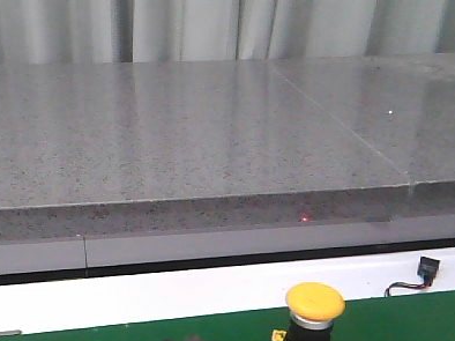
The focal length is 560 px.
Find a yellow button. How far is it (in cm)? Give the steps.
Pixel: (313, 301)
Edges: (286, 301), (343, 301)
Size in the image = 343 - 286 = 57 px
Real size ≈ 3.7 cm
Distance from the camera = focal length · real size / size in the image = 560 · 3.7 / 57 = 36.4 cm
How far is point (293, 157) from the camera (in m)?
0.710
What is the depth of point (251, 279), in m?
0.648
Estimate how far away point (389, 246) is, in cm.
70.6
